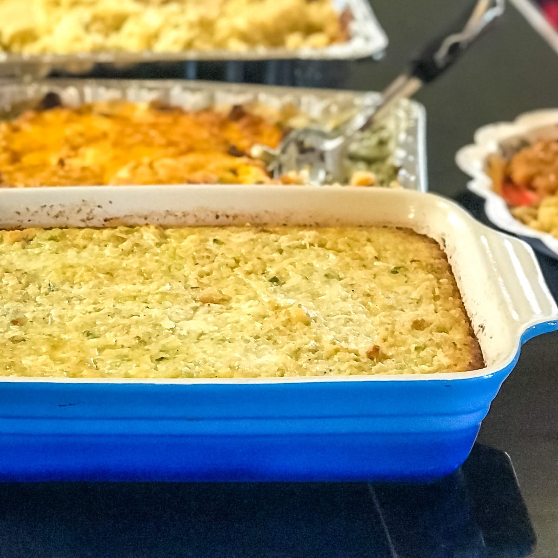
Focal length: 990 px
[request] What's the depth of the red tomato piece in this frame? No need to be exact.
[reply] 0.87 m
